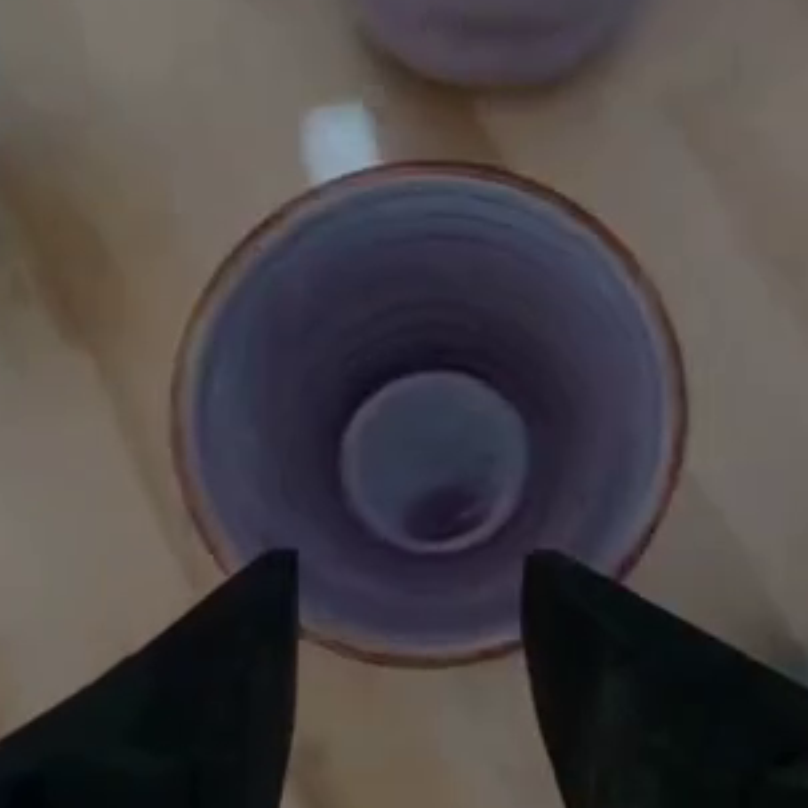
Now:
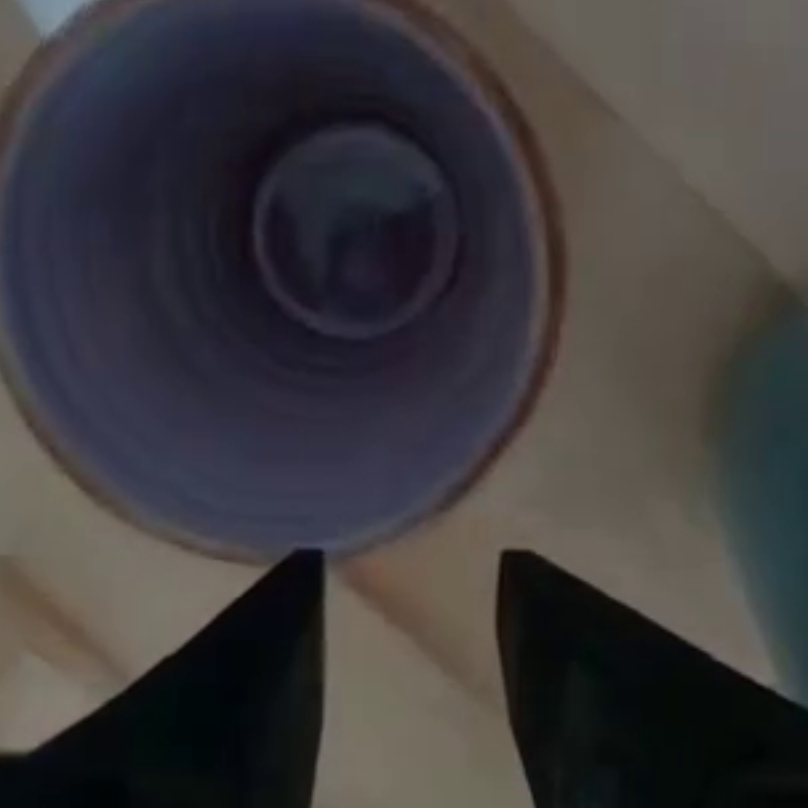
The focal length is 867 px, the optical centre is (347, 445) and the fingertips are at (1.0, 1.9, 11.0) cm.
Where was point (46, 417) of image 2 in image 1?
[198, 479]
